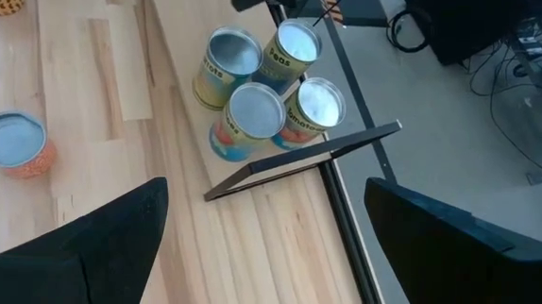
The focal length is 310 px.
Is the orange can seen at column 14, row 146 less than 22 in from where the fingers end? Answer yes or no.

yes

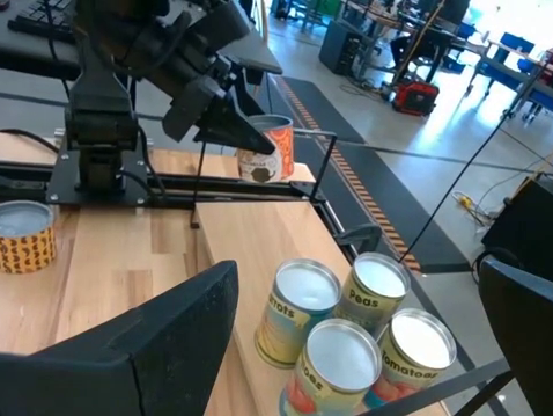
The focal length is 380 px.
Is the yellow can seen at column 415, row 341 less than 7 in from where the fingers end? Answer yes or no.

no

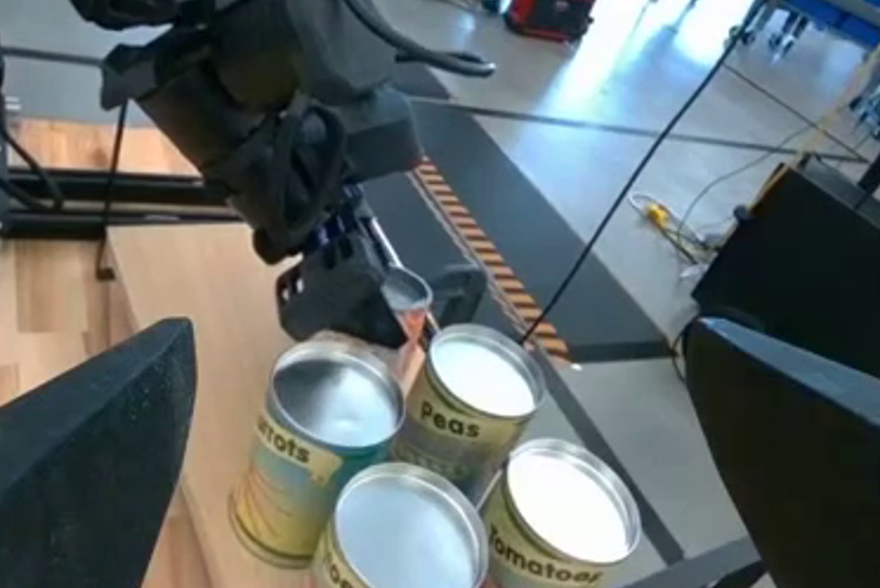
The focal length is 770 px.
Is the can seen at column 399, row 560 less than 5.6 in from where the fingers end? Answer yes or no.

no

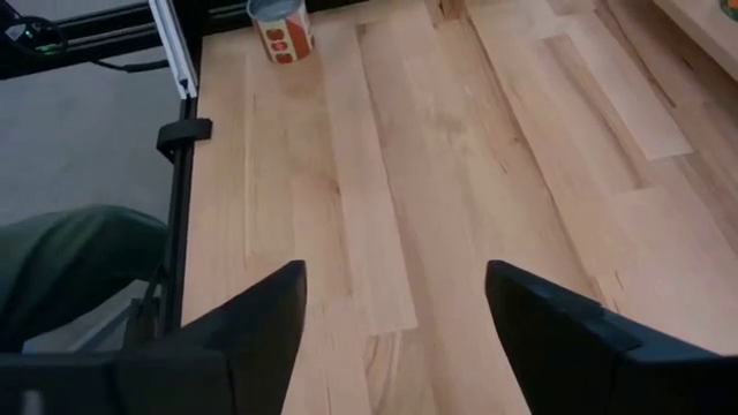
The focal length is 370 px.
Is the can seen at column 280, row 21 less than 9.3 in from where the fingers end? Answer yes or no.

no

